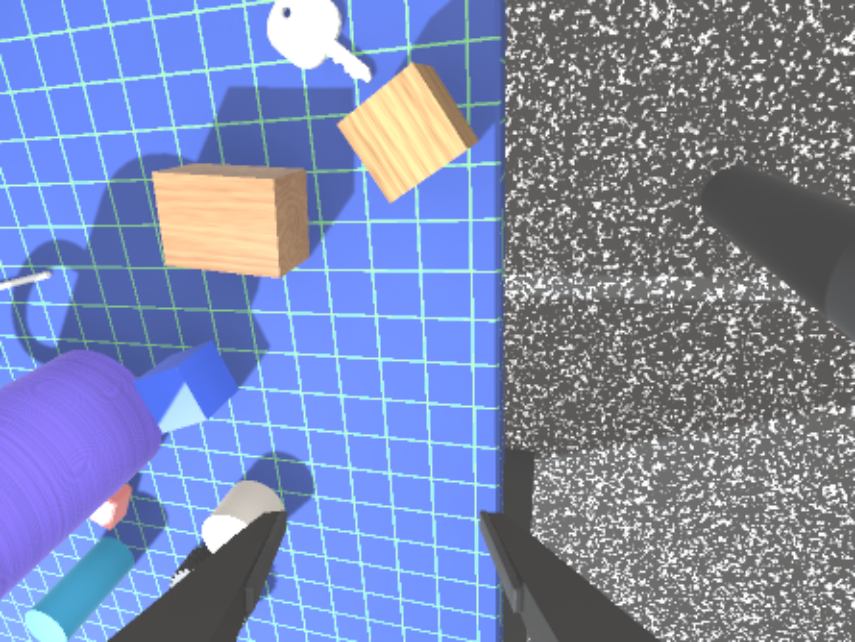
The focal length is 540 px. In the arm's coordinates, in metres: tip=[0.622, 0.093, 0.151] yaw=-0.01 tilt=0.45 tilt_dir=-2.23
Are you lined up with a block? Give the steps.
Block: at (408, 129)
Going straight down, the gripper lands at: (448, 351)
Error right in the image ≈ -0.013 m
Error up in the image ≈ 0.098 m
Image right, in the arm's axes = (cos(yaw), sin(yaw)) = (cos(-0.01), sin(-0.01)) = (1.000, -0.010)
Image up, in the arm's axes = (-sin(yaw), cos(yaw)) = (0.010, 1.000)
Move = error right × image right + error up × image up = -0.013 × (1.000, -0.010) + 0.098 × (0.010, 1.000) = (-0.012, 0.098) m
Goal = tip + move = (0.622, 0.093) + (-0.012, 0.098) = (0.610, 0.191) m
Length of the move = √((-0.012)² + 0.098²) = 0.099 m
Lined up (within 0.02 m)? 0.099 ≥ 0.02, so no
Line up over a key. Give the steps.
Key: at (310, 29)
Going straight down, the gripper lands at: (448, 351)
Error right in the image ≈ -0.059 m
Error up in the image ≈ 0.131 m
Image right, in the arm's axes = (cos(yaw), sin(yaw)) = (cos(-0.01), sin(-0.01)) = (1.000, -0.010)
Image up, in the arm's axes = (-sin(yaw), cos(yaw)) = (0.010, 1.000)
Move = error right × image right + error up × image up = -0.059 × (1.000, -0.010) + 0.131 × (0.010, 1.000) = (-0.058, 0.132) m
Goal = tip + move = (0.622, 0.093) + (-0.058, 0.132) = (0.564, 0.225) m
Length of the move = √((-0.058)² + 0.132²) = 0.144 m
Lined up already (within 0.02 m)? 0.144 ≥ 0.02, so no
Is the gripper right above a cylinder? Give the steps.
Cylinder: at (239, 512)
Going straight down, the gripper lands at: (448, 351)
Error right in the image ≈ -0.104 m
Error up in the image ≈ -0.097 m
Image right, in the arm's axes = (cos(yaw), sin(yaw)) = (cos(-0.01), sin(-0.01)) = (1.000, -0.010)
Image up, in the arm's axes = (-sin(yaw), cos(yaw)) = (0.010, 1.000)
Move = error right × image right + error up × image up = -0.104 × (1.000, -0.010) + (-0.097) × (0.010, 1.000) = (-0.105, -0.096) m
Goal = tip + move = (0.622, 0.093) + (-0.105, -0.096) = (0.517, -0.003) m
Length of the move = √((-0.105)² + (-0.096)²) = 0.142 m
Lined up (within 0.02 m)? 0.142 ≥ 0.02, so no
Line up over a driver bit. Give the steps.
Driver bit: at (12, 283)
Going straight down, the gripper lands at: (448, 351)
Error right in the image ≈ -0.245 m
Error up in the image ≈ 0.011 m
Image right, in the arm's axes = (cos(yaw), sin(yaw)) = (cos(-0.01), sin(-0.01)) = (1.000, -0.010)
Image up, in the arm's axes = (-sin(yaw), cos(yaw)) = (0.010, 1.000)
Move = error right × image right + error up × image up = -0.245 × (1.000, -0.010) + 0.011 × (0.010, 1.000) = (-0.245, 0.013) m
Goal = tip + move = (0.622, 0.093) + (-0.245, 0.013) = (0.377, 0.106) m
Length of the move = √((-0.245)² + 0.013²) = 0.245 m
Lined up already (within 0.02 m)? 0.245 ≥ 0.02, so no
